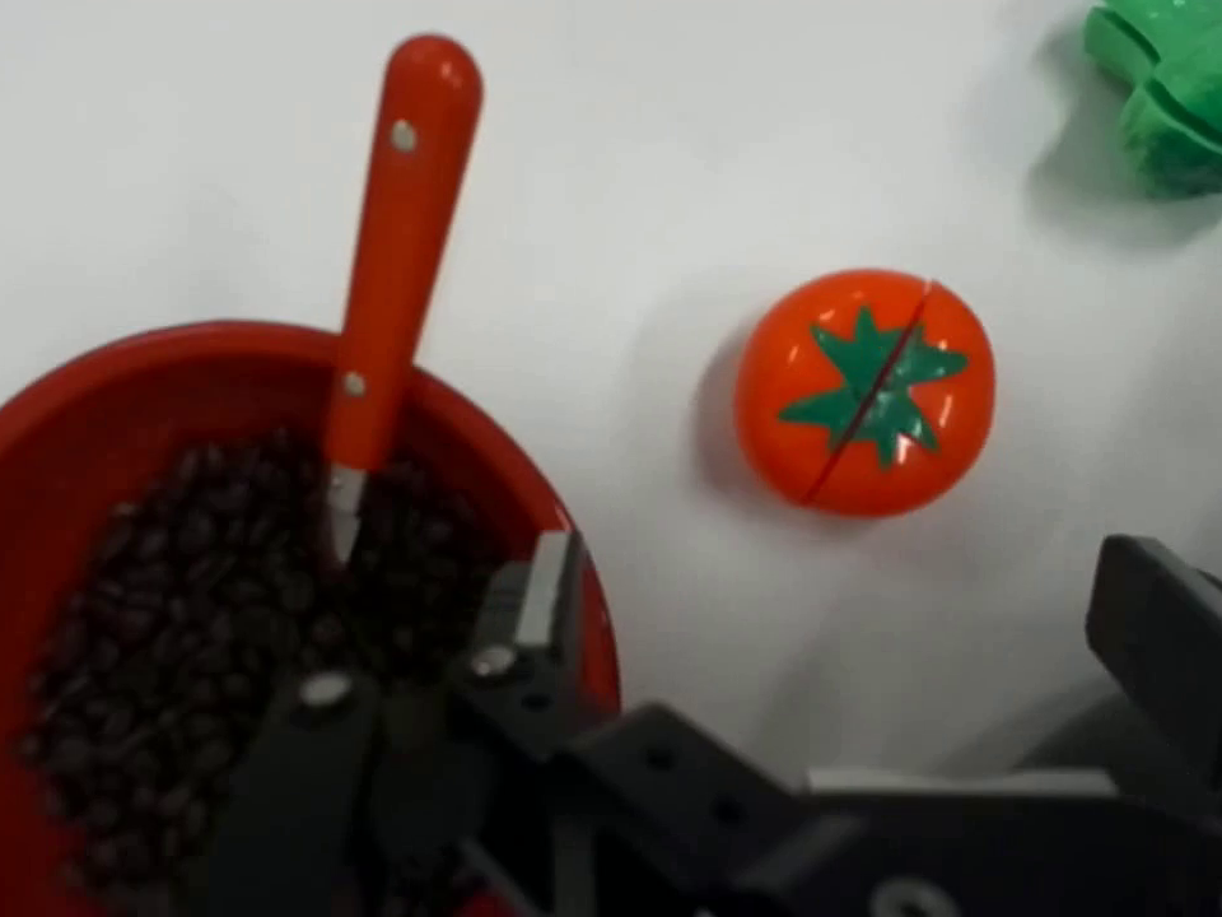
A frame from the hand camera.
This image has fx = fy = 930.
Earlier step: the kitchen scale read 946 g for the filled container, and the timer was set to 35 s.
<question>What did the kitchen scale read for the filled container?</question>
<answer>946 g</answer>
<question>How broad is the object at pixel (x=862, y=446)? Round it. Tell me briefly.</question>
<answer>Somewhere near 6 cm.</answer>
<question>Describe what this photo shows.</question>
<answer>A red bowl of dark beans sits on a white surface with a red-handled utensil standing in it. To its right are a toy tomato with a cut line across it and, in the corner, part of a green toy vegetable. Black gripper parts cover much of the bottom of the view.</answer>
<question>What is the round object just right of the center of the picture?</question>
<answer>A toy tomato</answer>
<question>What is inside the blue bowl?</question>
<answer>The bowl is red; it holds dark beans.</answer>
